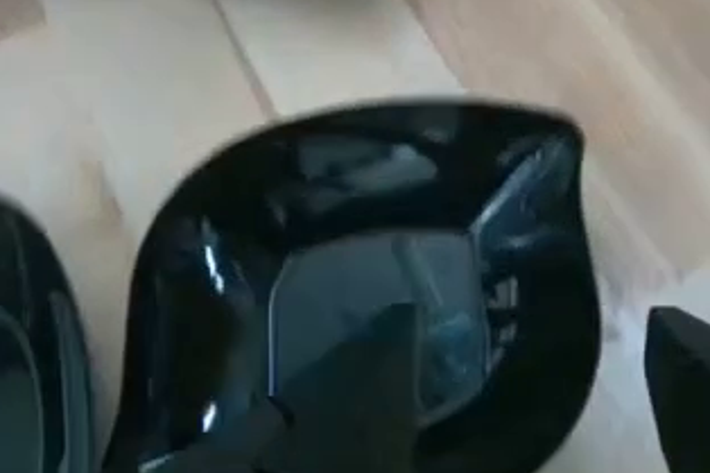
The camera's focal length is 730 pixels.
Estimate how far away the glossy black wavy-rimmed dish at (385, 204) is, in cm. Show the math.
True span ≈ 9.2 cm
Edges: (137, 266), (599, 337)
Span in the image = √((599 − 137)² + (337 − 266)²) = 467 px
Distance = focal length × true span ÷ span in the image = 730 × 9.2 ÷ 467 = 14.4 cm
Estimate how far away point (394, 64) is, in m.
0.190
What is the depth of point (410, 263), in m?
0.143
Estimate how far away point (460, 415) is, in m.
0.133
